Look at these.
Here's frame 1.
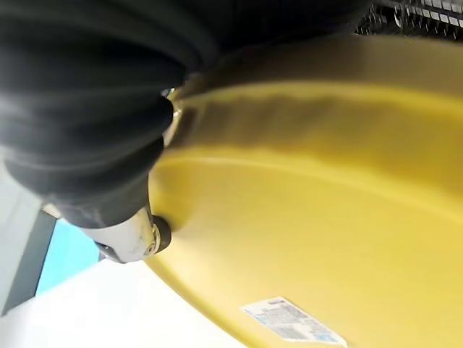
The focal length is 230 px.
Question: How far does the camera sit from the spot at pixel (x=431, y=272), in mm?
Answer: 65

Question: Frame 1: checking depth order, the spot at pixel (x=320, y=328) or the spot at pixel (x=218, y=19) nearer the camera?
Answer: spot at pixel (x=218, y=19)

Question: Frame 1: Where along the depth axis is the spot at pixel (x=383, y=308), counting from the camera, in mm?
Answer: 91

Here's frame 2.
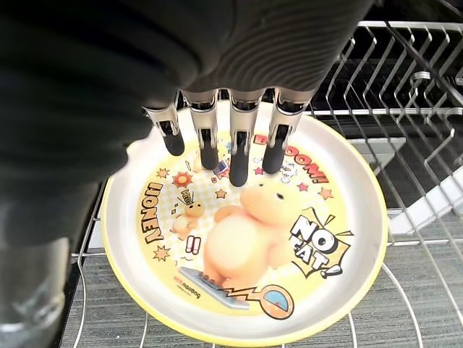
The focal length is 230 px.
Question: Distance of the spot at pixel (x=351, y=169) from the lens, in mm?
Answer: 201

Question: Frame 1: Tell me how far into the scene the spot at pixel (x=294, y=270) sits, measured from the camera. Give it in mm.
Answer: 101

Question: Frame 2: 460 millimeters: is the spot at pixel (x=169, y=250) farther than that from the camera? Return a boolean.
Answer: false

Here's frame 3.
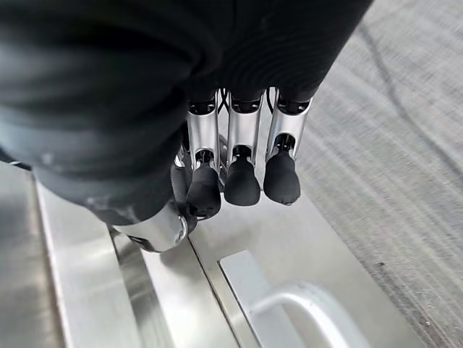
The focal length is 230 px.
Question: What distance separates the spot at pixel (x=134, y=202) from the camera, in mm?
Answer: 80

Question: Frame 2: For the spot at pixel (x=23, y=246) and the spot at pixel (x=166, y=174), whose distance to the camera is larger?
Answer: spot at pixel (x=166, y=174)

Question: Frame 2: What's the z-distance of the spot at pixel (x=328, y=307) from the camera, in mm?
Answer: 156

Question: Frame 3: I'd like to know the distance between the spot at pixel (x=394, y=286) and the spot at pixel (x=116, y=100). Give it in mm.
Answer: 652

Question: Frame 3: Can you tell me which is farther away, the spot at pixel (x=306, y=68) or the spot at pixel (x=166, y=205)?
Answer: spot at pixel (x=166, y=205)

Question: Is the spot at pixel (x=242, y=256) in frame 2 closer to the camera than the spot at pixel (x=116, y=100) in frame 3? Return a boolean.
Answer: false

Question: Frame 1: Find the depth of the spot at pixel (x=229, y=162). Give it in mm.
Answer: 69

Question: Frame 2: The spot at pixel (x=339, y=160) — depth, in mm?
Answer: 207

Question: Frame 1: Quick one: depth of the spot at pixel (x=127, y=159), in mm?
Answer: 64

